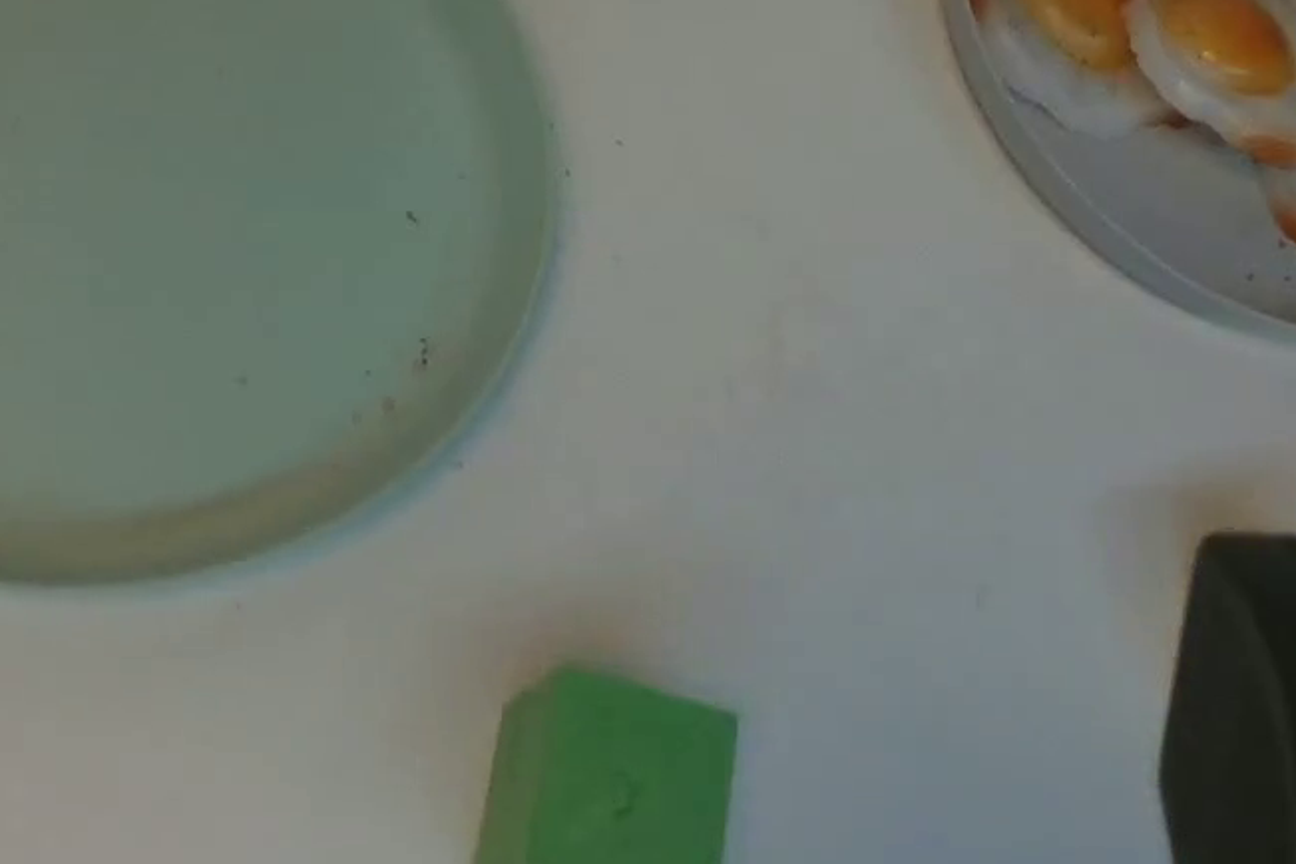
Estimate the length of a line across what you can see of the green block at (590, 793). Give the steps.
True size ≈ 4.1 cm
Edge pixels: (493, 775), (726, 819)
Size in pixels = √((726 − 493)² + (819 − 775)²) = 237 px
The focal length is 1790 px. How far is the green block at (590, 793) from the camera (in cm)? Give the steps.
Depth = focal length × true size ÷ size in pixels = 1790 × 4.1 ÷ 237 = 31.0 cm
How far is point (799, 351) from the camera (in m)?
0.394
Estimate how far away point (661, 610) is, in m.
0.354
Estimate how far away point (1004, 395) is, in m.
0.410
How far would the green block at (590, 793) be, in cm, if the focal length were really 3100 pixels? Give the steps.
Depth = focal length × true size ÷ size in pixels = 3100 × 4.1 ÷ 237 = 53.6 cm
